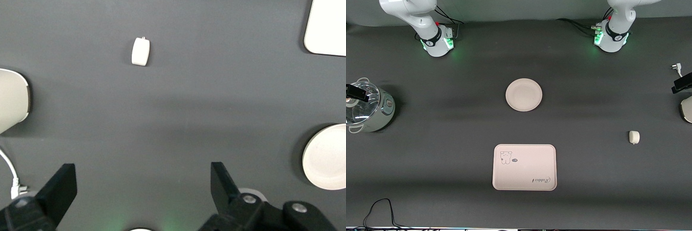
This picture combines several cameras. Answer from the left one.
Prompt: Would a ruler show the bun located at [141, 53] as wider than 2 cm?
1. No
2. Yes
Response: 2

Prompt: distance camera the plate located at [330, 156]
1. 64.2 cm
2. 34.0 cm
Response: 1

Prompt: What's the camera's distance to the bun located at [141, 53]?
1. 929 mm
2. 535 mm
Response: 2

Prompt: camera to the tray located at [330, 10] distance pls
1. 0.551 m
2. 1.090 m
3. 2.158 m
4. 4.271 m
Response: 1

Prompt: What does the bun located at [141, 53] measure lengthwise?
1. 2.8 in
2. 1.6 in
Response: 1

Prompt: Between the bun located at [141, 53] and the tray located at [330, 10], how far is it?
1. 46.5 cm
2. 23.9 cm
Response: 1

